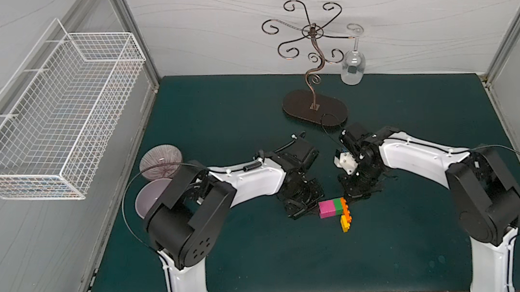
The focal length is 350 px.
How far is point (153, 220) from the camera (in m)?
0.51
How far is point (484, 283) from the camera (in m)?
0.62
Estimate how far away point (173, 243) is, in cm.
48.7
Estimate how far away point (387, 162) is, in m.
0.70
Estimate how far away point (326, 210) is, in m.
0.90
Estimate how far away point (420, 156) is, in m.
0.62
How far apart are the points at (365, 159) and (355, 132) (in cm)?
9.0
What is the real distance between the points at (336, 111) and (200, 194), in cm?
65.5
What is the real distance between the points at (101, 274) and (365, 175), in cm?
66.3
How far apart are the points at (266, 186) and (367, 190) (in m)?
0.31
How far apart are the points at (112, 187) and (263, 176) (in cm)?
64.0
